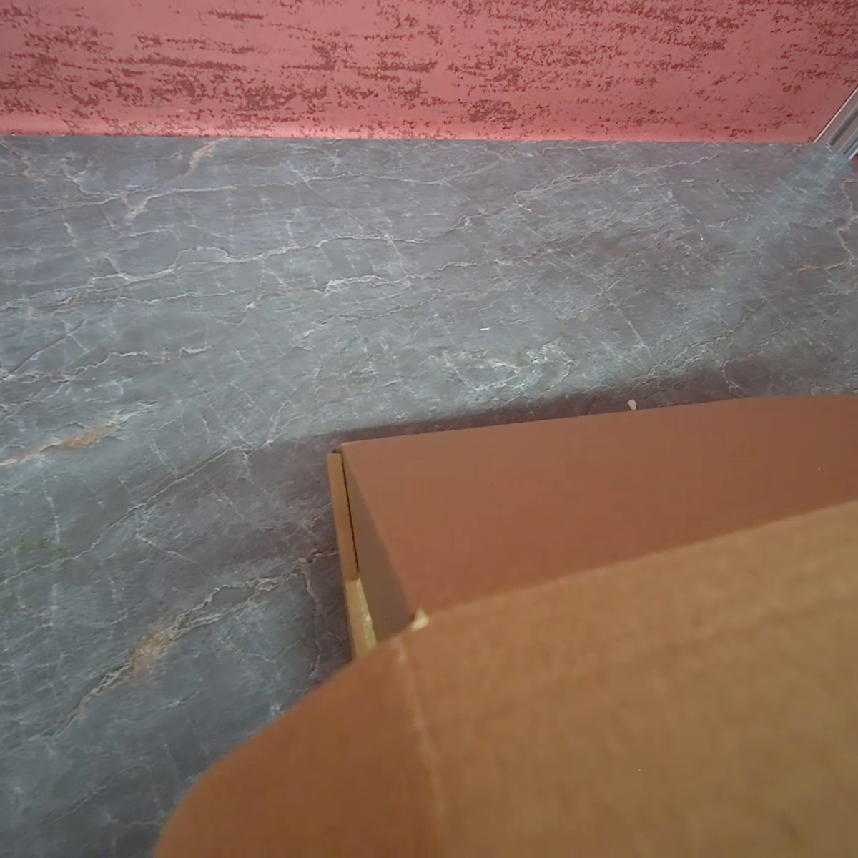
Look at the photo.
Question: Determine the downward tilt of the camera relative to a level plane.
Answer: about 54°

